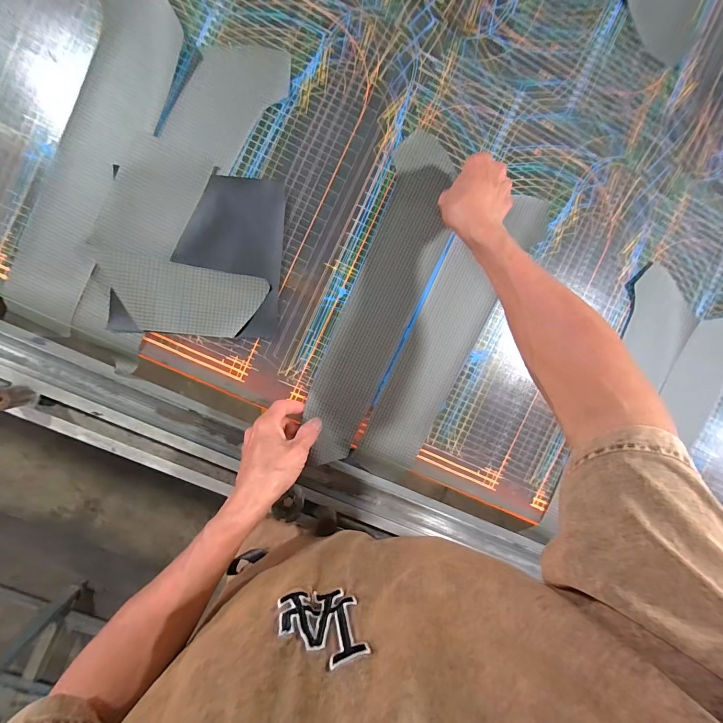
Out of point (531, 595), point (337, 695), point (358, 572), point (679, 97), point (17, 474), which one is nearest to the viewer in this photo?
point (337, 695)

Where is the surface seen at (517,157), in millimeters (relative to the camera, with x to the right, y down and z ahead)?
(211, -276, 450)

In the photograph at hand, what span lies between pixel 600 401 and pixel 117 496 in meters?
1.380

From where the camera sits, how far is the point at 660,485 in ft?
0.664

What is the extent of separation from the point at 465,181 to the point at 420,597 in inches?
15.54

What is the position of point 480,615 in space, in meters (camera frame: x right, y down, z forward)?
(0.081, 0.172, 0.226)

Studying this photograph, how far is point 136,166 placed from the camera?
1.296ft

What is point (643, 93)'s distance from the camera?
0.461 m

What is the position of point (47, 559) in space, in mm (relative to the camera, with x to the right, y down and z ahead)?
(-1018, 642, 1079)

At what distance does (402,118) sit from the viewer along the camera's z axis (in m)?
0.429

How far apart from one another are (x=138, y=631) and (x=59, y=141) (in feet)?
1.700

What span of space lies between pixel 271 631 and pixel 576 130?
0.660 m

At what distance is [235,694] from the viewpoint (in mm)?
193

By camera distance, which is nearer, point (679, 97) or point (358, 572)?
point (358, 572)

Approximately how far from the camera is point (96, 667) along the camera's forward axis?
25.6cm

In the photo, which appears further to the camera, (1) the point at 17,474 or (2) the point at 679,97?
(1) the point at 17,474

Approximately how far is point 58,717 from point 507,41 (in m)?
0.793

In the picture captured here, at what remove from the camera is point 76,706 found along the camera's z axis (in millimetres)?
230

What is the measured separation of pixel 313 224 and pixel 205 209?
0.433 ft

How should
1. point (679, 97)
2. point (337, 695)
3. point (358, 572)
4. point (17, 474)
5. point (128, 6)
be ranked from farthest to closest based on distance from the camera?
point (17, 474) → point (679, 97) → point (128, 6) → point (358, 572) → point (337, 695)

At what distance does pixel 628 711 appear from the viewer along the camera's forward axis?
0.513 feet

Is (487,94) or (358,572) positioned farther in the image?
(487,94)

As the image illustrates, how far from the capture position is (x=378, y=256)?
0.442 meters
